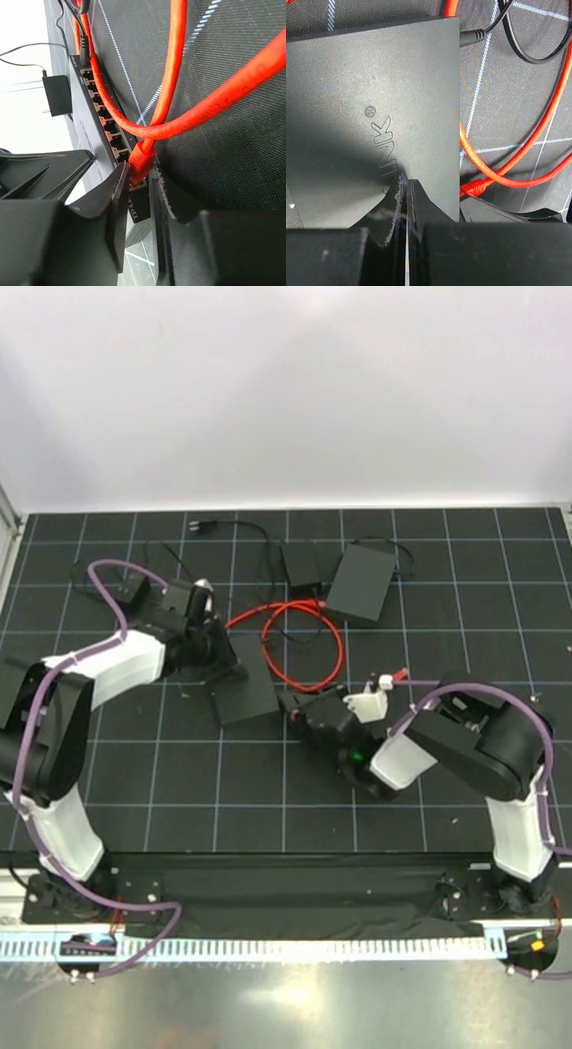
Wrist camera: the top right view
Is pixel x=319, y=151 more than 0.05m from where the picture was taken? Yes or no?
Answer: yes
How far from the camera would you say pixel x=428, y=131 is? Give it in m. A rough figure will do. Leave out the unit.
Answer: 0.15
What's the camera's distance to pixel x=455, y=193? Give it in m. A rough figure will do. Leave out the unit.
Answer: 0.18
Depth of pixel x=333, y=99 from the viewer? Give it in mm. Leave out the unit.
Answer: 111
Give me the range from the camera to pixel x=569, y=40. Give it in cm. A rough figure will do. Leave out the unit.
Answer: 20
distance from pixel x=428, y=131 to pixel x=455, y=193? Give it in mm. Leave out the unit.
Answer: 56
